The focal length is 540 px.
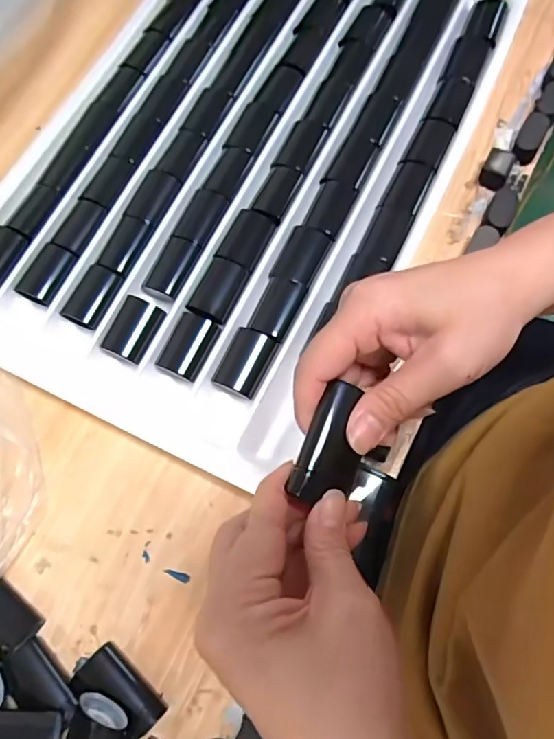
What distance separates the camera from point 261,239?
43.2 cm

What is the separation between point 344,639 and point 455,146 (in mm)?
401

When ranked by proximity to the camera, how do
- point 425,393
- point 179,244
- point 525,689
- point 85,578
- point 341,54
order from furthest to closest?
point 341,54 → point 179,244 → point 85,578 → point 425,393 → point 525,689

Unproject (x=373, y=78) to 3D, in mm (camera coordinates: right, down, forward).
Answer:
(82, -247, 473)

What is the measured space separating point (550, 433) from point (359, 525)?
124 mm

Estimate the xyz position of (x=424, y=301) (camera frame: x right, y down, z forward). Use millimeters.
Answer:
(66, -30, 242)

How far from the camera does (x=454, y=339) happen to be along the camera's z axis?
240 mm

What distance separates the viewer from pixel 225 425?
0.390m

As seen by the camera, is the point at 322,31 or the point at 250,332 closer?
the point at 250,332

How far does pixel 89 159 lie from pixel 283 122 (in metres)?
0.168

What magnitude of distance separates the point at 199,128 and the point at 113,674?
1.387ft

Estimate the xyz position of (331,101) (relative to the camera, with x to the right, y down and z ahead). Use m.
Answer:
(0.046, -0.224, 0.467)

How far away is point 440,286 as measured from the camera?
245 millimetres

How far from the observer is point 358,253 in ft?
1.394

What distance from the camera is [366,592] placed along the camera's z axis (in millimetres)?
210

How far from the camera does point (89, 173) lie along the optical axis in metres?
0.470

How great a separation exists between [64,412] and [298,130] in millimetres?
296

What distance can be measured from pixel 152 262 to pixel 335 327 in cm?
23.3

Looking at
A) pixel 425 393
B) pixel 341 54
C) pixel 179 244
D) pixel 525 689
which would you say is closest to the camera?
pixel 525 689

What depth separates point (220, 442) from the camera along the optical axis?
38.5cm

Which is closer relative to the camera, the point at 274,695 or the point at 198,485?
the point at 274,695

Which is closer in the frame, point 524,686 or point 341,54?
point 524,686

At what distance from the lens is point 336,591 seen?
0.679 ft
